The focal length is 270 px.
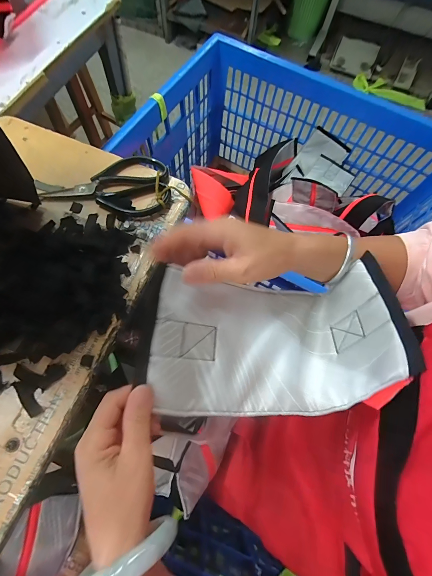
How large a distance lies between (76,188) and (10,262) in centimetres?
13.0

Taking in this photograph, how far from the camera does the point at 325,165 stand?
2.882ft

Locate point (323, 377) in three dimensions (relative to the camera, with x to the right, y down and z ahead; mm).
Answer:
(107, 89, 267)

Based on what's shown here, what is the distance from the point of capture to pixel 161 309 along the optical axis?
0.244 metres

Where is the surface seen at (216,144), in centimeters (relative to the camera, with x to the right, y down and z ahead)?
(0.1, -57.7, 107.2)

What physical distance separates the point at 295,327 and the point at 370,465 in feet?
0.442

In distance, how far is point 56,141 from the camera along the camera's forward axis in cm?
40.6

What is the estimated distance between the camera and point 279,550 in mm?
411

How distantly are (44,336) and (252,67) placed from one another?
90.9cm

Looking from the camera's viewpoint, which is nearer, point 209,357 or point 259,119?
point 209,357

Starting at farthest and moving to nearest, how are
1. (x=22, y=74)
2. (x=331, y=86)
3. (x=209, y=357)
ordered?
(x=331, y=86) > (x=22, y=74) > (x=209, y=357)

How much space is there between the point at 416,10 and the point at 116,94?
7.014ft

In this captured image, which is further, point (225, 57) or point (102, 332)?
point (225, 57)

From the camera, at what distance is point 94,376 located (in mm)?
298

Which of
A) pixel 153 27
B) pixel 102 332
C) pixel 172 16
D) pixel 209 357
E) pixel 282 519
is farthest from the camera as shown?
pixel 153 27

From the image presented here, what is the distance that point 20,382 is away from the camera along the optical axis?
0.288 meters

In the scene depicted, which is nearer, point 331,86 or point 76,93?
point 331,86

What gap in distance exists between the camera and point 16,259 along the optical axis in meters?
0.315

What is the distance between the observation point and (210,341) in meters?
0.266

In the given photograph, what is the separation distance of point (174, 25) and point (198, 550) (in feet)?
7.268

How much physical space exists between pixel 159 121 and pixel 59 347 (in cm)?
67.2

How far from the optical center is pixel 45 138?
1.336 feet

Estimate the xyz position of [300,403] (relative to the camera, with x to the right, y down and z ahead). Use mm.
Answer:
(81, 112, 260)
